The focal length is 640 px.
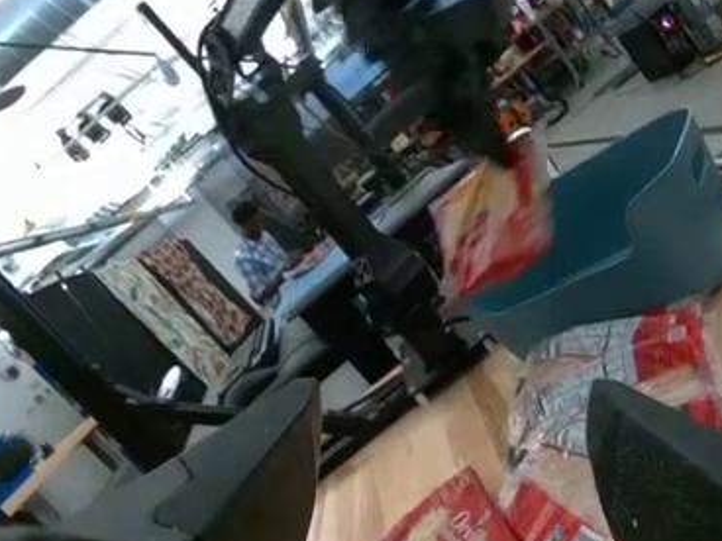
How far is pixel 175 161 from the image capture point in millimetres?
5182

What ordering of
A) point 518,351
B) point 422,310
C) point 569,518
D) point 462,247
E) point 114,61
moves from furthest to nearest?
point 114,61 > point 422,310 > point 518,351 > point 462,247 > point 569,518

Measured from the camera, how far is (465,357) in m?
0.778

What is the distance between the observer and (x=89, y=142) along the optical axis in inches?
190.86

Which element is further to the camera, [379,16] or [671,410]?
[379,16]

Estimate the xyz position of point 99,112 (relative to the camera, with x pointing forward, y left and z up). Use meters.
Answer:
(4.828, 1.912, 1.153)

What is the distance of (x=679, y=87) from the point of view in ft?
16.169

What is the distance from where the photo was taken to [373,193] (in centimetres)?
168.3

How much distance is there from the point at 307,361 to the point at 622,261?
769mm

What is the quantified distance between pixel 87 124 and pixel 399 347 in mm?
4583

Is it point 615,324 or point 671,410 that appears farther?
point 615,324

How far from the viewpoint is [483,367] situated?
0.751 meters

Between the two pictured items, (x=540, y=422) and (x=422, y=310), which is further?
(x=422, y=310)

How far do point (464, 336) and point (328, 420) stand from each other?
206 mm

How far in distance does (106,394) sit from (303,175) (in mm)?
367

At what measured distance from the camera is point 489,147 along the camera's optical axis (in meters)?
0.523

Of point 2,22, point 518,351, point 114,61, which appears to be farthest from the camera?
point 114,61

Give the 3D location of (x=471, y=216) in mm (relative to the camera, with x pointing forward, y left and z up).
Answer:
(554, -98, 47)

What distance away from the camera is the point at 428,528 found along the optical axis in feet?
1.664

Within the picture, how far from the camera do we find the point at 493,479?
53.9 centimetres

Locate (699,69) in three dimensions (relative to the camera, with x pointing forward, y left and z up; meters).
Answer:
(4.948, -2.701, 1.602)

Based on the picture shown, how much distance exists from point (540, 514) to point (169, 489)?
40.7 cm

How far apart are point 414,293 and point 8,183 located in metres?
4.657
